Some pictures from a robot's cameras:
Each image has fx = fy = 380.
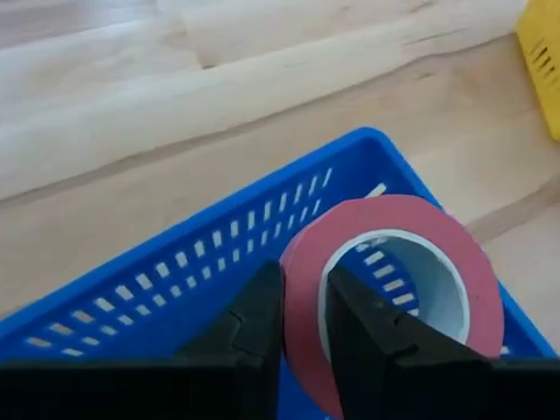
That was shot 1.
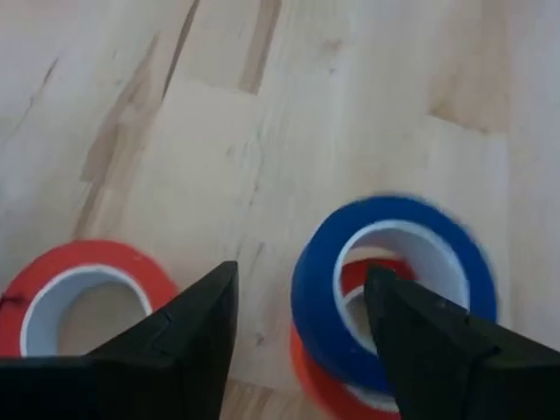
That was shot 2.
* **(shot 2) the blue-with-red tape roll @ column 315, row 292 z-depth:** 12.8 cm
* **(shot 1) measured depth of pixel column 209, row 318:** 17.9 cm
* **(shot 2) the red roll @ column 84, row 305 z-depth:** 14.5 cm
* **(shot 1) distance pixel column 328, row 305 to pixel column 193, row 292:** 9.9 cm
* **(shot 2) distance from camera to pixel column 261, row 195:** 17.3 cm
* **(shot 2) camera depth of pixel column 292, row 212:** 17.2 cm
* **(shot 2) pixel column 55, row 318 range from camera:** 13.9 cm
